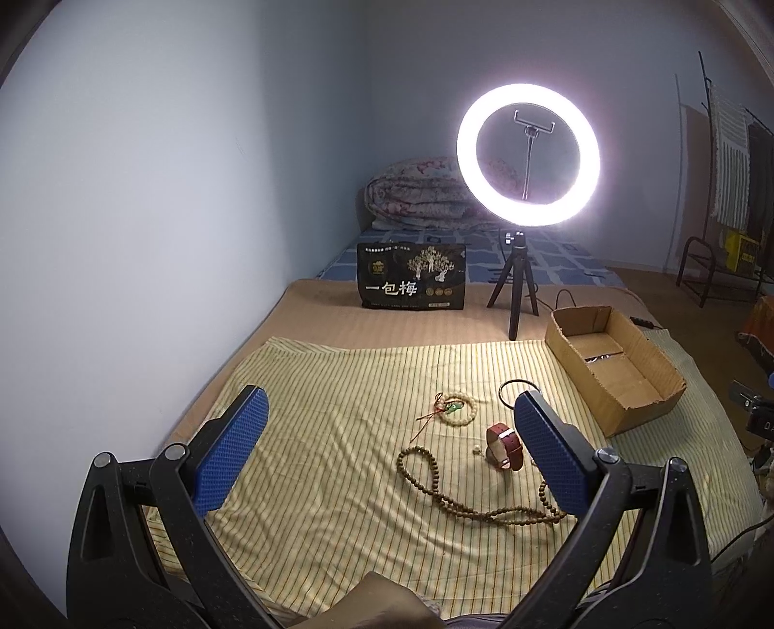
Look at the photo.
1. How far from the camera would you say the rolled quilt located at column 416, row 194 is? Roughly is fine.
Around 125 cm
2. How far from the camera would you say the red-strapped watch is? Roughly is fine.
Around 28 cm
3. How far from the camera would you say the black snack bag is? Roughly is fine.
Around 64 cm
